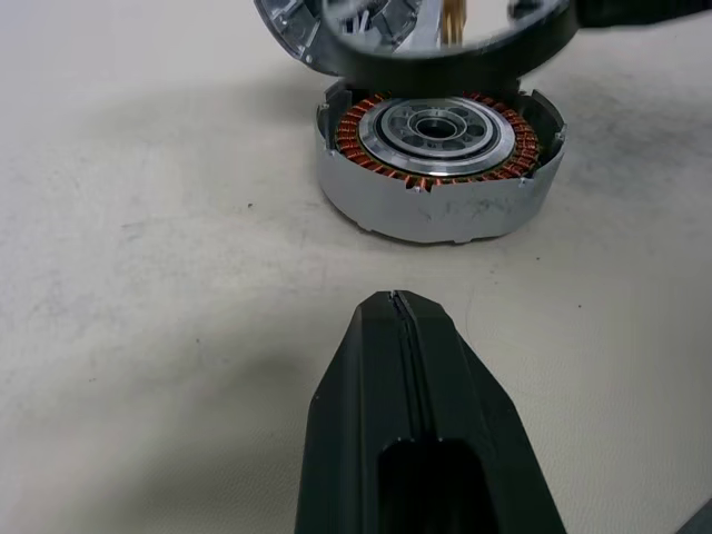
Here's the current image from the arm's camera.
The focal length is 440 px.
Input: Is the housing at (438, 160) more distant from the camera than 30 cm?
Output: no
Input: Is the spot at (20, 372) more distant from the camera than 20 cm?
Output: no
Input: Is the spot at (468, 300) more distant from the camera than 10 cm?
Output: yes
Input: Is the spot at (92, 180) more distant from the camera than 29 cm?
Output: no
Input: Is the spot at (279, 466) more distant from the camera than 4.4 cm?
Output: yes
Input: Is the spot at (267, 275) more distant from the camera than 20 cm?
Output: no
